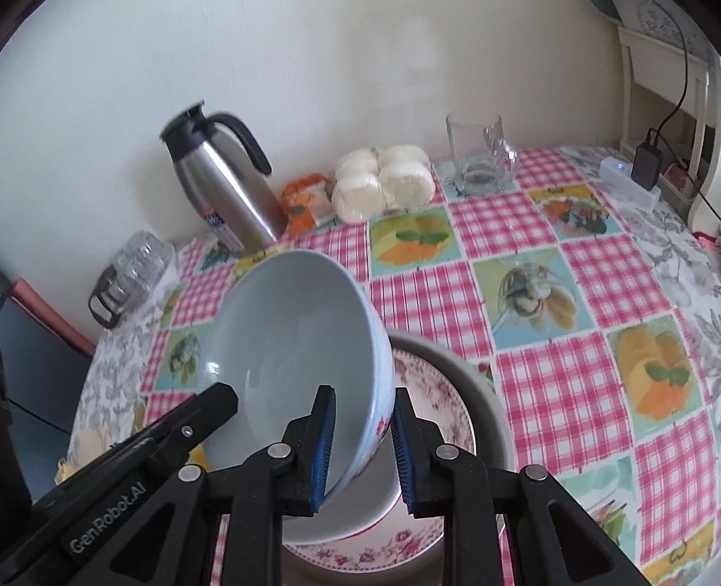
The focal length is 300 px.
the surface at (391, 198) observed depth = 41.6 centimetres
estimated depth of the surface at (308, 378) = 13.4 centimetres
proximity winner the surface at (526, 188) vs the surface at (288, 293) = the surface at (288, 293)
